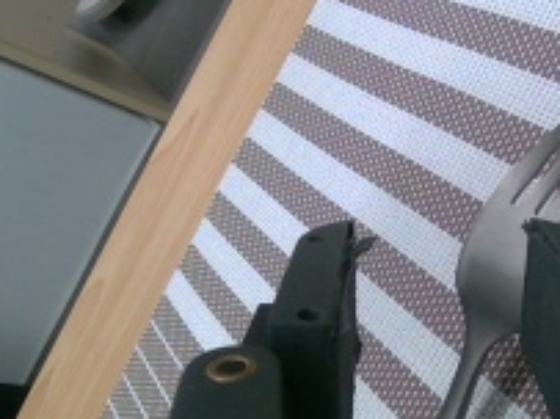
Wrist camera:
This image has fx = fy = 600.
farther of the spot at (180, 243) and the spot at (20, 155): spot at (20, 155)
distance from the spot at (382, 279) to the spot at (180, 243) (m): 0.1
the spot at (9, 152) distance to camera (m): 1.3
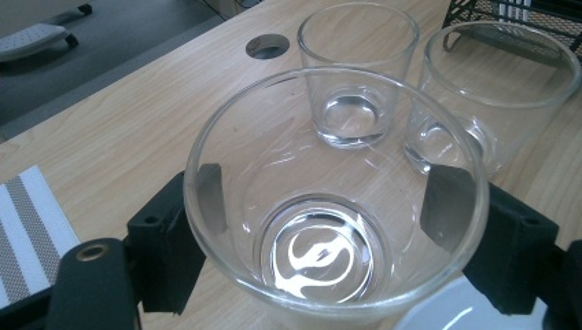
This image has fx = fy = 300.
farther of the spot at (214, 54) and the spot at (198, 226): spot at (214, 54)
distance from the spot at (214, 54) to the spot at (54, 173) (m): 0.2
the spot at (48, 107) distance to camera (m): 1.3
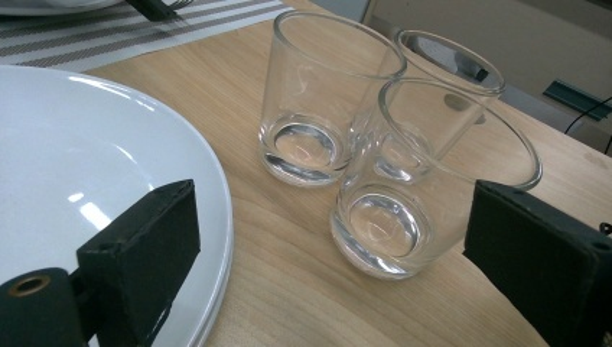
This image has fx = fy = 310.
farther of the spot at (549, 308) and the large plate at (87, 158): large plate at (87, 158)
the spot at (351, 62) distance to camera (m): 0.2
